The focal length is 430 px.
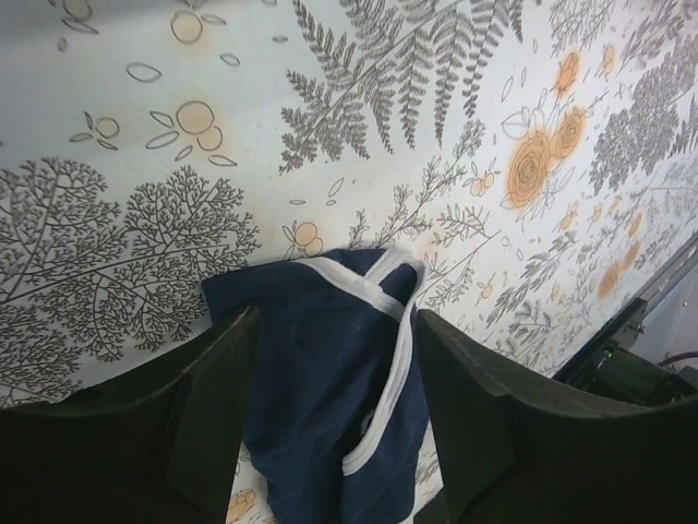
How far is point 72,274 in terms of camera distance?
0.404 ft

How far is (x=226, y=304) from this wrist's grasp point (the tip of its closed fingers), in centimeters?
4.0

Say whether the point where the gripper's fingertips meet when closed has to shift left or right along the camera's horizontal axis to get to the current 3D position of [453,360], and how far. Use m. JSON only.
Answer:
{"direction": "right", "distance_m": 0.028}

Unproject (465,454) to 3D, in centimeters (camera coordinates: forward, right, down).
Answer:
(9.4, 2.7, 4.1)

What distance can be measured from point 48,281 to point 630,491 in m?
0.138

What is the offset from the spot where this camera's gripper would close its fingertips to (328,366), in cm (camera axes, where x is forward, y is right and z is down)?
(3.2, -0.4, 2.4)

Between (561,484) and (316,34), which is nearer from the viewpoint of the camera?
(561,484)

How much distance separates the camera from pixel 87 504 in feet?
0.185

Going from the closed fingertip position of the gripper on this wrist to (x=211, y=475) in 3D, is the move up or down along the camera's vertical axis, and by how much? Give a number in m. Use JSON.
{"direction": "down", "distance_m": 0.031}

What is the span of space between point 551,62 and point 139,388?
24.5 centimetres

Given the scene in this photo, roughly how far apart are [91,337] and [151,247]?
0.112 ft

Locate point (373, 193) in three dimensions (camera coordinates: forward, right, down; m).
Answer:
(0.182, 0.014, -0.031)

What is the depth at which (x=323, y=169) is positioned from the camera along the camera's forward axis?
162 millimetres

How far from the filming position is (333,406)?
18.5cm

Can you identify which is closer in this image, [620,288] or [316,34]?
[316,34]

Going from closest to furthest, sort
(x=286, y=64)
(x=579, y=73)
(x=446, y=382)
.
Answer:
(x=446, y=382) → (x=286, y=64) → (x=579, y=73)

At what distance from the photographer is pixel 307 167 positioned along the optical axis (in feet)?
0.518

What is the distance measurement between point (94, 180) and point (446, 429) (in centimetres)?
11.6

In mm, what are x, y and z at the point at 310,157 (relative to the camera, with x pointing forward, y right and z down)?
(157, -11, -40)

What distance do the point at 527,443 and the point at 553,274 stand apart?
0.947 ft

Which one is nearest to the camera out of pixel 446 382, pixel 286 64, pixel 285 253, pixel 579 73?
pixel 446 382

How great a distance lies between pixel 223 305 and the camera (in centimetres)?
15.2

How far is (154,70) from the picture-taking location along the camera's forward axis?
0.383 feet

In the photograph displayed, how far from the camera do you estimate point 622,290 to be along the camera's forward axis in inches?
17.15

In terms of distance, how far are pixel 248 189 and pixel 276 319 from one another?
1.95 inches

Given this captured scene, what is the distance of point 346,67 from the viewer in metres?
0.152

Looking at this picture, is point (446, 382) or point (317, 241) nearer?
point (446, 382)
